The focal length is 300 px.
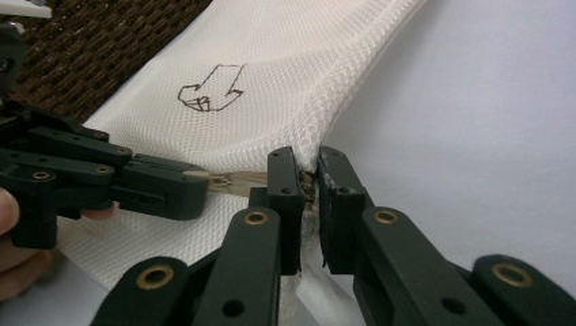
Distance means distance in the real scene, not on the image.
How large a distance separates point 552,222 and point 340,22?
0.681 feet

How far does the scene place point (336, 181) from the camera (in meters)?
0.08

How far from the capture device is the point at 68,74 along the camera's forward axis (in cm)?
29.4

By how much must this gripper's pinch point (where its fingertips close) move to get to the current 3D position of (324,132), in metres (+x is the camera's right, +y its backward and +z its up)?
(0.007, -0.019, 0.020)

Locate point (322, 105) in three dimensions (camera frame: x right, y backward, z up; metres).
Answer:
(0.017, -0.142, 0.028)

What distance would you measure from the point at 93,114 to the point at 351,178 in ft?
1.07

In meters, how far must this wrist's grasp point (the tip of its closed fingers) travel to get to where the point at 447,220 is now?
0.06

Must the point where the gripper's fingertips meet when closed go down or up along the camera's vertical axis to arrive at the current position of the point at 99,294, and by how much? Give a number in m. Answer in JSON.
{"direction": "down", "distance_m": 0.068}

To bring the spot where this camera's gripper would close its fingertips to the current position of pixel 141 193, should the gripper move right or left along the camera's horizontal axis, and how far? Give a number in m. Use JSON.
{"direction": "left", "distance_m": 0.077}

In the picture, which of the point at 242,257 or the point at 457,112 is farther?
the point at 457,112

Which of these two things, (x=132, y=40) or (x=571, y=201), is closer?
(x=571, y=201)

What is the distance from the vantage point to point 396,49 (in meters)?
0.21

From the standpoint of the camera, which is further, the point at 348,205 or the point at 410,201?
the point at 410,201

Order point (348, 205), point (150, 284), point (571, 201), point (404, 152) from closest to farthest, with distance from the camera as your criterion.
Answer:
1. point (150, 284)
2. point (348, 205)
3. point (571, 201)
4. point (404, 152)

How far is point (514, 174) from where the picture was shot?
126 mm

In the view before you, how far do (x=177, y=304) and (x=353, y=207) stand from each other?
47mm

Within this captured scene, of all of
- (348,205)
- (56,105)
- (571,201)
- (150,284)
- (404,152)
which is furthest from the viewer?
(56,105)

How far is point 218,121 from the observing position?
0.21 meters

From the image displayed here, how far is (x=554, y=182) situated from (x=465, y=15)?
14.1 cm

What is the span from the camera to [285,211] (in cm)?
7.8

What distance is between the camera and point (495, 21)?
0.19m

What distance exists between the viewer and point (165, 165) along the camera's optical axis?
0.15m

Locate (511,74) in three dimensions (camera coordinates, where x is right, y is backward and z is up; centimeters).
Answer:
(12.2, -15.9, 4.8)

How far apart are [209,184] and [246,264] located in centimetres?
10.5

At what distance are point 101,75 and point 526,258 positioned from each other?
1.245 feet

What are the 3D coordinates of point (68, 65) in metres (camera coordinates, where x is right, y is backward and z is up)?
(-0.218, -0.292, 0.097)

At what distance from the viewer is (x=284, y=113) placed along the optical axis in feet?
0.63
